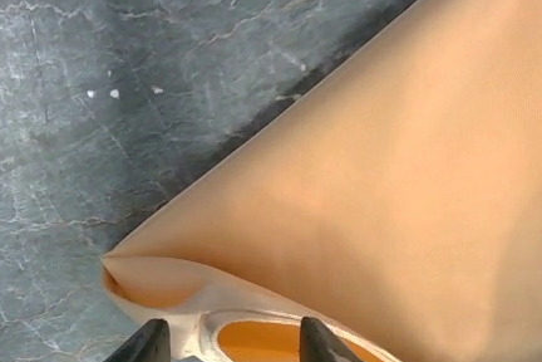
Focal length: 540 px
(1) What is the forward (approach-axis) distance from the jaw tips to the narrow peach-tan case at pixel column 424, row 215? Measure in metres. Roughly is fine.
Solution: About 0.07 meters
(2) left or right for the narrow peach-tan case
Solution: Right
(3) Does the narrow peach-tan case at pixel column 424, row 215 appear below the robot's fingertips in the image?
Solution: No
